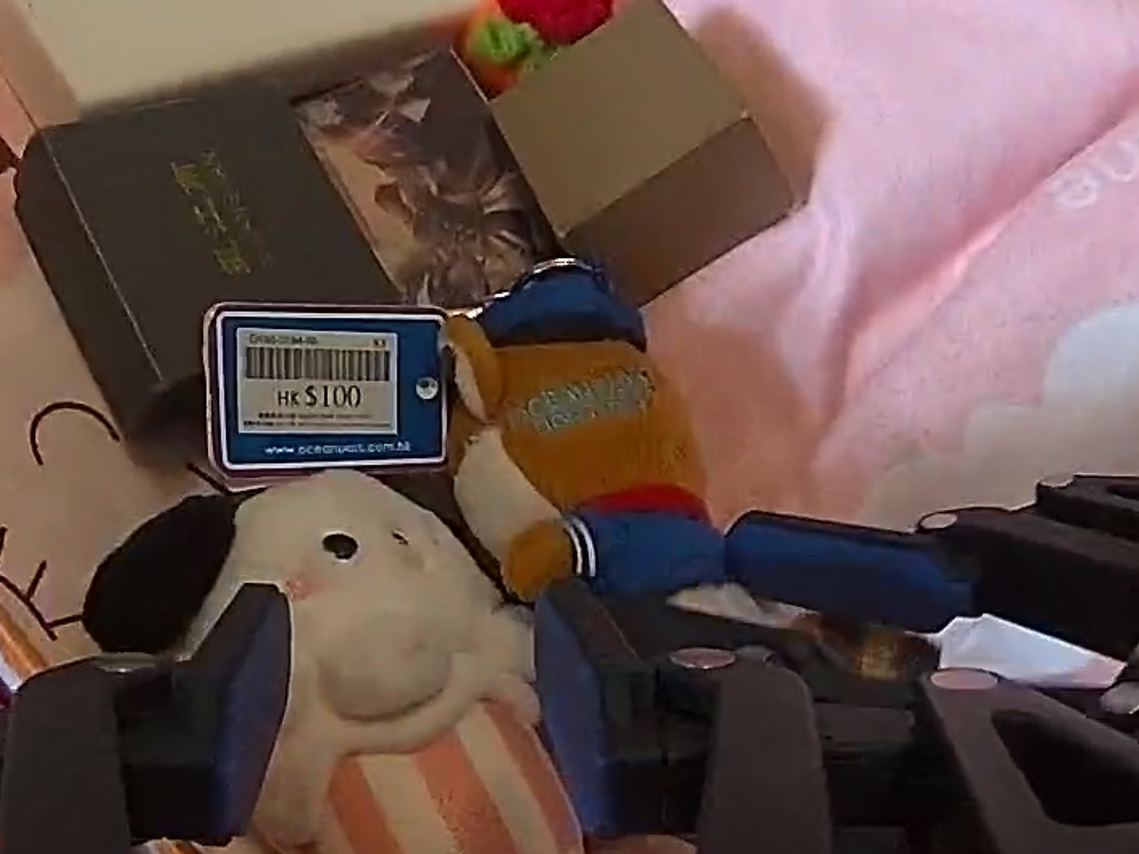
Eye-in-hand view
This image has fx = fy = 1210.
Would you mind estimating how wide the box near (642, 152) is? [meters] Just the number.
0.058

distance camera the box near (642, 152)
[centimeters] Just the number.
30.0

